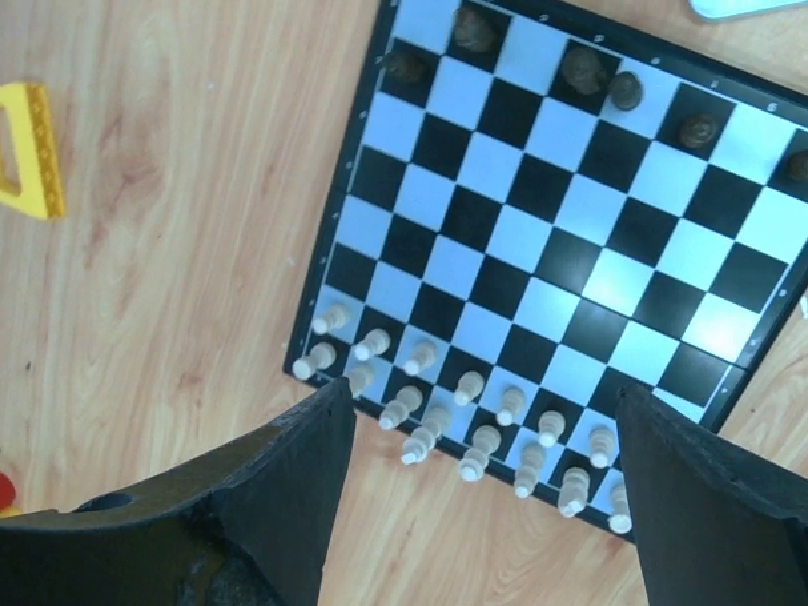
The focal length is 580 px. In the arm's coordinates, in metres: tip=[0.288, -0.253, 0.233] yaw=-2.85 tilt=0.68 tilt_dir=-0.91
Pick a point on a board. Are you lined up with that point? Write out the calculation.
Board: at (583, 255)
Spot straight below the gripper: (583, 267)
Offset right in the image: about 0.000 m
Offset up in the image: about 0.007 m
Image right, in the arm's axes = (cos(yaw), sin(yaw)) = (cos(-2.85), sin(-2.85)) = (-0.958, -0.287)
Image up, in the arm's axes = (-sin(yaw), cos(yaw)) = (0.287, -0.958)
Move = offset right * image right + offset up * image up = 0.000 * (-0.958, -0.287) + 0.007 * (0.287, -0.958) = (0.002, -0.007) m
Target = tip + move = (0.288, -0.253) + (0.002, -0.007) = (0.290, -0.260) m
Distance to move = sqrt(0.002^2 + (-0.007)^2) = 0.007 m
Lined up (within 0.02 m)? 0.007 < 0.02, so yes
